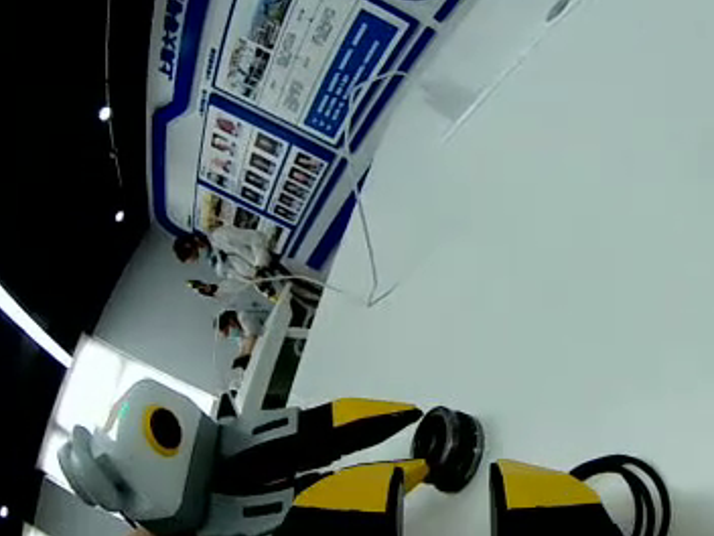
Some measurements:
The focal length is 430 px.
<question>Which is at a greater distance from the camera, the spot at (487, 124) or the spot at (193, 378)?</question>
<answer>the spot at (193, 378)</answer>
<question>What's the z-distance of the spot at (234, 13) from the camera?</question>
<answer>7.3 feet</answer>
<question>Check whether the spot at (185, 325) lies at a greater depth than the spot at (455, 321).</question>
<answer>yes</answer>
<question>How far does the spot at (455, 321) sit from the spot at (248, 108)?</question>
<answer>9.8 feet</answer>
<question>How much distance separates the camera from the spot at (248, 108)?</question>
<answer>9.5 feet</answer>
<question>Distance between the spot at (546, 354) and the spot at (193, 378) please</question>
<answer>14.7 feet</answer>
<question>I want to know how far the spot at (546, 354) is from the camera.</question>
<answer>0.6 feet</answer>
